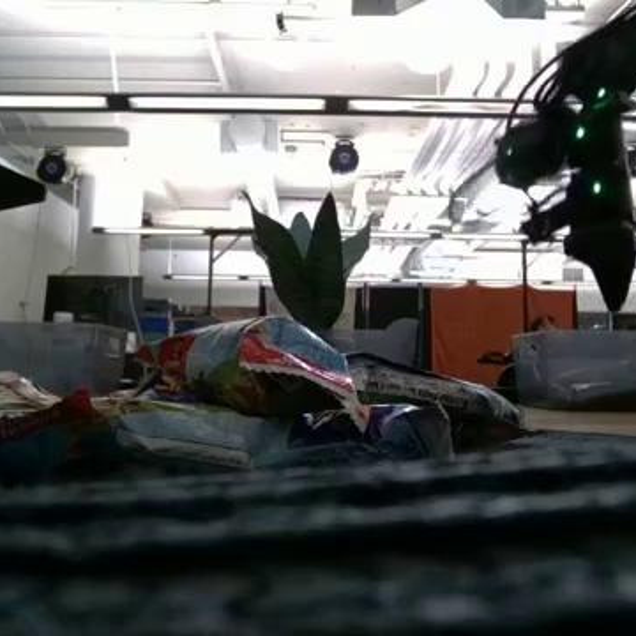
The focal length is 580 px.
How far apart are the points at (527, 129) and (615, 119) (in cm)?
10.2
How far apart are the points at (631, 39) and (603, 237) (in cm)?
19.9
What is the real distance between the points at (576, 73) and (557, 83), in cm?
2.0
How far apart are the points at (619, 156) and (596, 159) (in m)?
0.023
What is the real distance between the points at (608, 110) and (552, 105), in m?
0.057
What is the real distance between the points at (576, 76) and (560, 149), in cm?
7.7
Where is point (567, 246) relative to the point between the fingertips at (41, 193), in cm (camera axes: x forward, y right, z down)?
15.4, 44.5, 1.9
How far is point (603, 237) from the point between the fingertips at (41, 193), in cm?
48.9
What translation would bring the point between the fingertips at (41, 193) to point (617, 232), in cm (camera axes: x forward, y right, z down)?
12.8, 48.0, 0.9
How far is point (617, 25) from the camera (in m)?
0.572
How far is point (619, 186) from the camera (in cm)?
59.1
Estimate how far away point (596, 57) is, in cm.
57.9
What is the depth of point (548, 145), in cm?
63.2
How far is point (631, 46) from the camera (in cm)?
56.0
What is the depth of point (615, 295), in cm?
61.3
